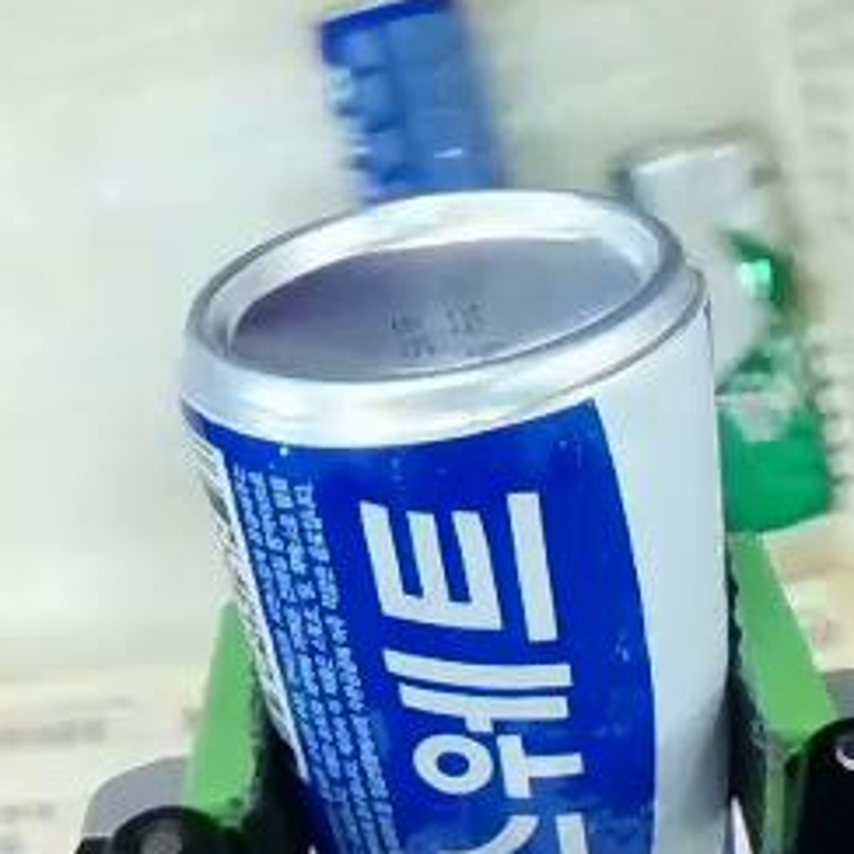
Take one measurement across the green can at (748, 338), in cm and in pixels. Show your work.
True size ≈ 12.7 cm
Edges: (686, 143), (807, 519)
Size in the image = √((807 - 686)² + (519 - 143)²) = 395 px
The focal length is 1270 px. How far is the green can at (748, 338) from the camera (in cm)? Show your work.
Distance = focal length · true size / size in the image = 1270 · 12.7 / 395 = 40.8 cm
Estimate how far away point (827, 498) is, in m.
0.397
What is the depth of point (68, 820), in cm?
36.2
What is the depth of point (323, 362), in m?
0.104
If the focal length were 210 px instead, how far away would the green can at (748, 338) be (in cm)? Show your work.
Distance = focal length · true size / size in the image = 210 · 12.7 / 395 = 6.8 cm
